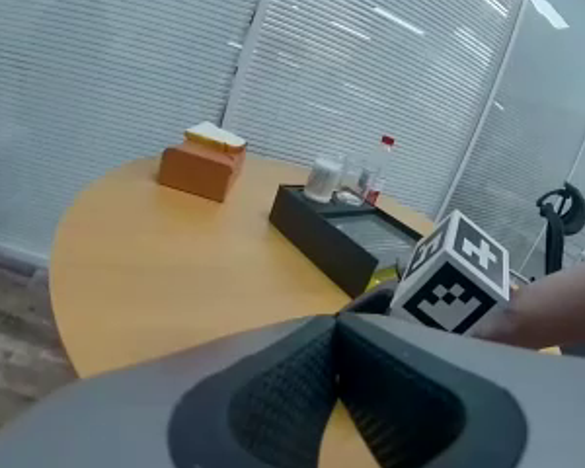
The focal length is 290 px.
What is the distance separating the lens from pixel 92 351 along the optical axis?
0.842ft

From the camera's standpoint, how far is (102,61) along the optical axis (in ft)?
2.625

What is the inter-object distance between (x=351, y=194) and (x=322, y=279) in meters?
0.226

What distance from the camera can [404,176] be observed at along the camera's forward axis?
123.2 cm

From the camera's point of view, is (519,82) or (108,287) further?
(519,82)

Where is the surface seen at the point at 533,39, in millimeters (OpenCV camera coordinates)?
(1192, -902, 952)

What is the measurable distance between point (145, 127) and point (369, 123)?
2.778ft

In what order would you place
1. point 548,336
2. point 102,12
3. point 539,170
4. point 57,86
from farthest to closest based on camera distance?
point 539,170, point 57,86, point 102,12, point 548,336

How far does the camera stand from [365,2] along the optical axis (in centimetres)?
81.8

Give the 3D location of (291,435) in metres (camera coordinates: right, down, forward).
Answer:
(-0.001, 0.062, 0.085)

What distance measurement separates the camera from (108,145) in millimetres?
956

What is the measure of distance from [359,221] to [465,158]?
1004 millimetres

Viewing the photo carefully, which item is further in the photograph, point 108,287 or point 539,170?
point 539,170

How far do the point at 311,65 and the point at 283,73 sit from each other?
10.4cm

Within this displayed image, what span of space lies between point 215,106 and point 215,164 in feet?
1.647

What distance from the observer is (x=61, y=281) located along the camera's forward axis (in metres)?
0.305

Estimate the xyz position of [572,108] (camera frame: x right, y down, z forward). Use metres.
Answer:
(1.692, -0.670, 1.202)

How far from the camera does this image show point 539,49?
3.225 feet

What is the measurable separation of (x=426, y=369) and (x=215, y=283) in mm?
360

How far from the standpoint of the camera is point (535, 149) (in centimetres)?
129.9

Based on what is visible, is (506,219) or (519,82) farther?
(506,219)

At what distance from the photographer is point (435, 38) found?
36.01 inches

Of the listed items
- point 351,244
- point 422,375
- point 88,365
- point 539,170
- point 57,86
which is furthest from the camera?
point 539,170
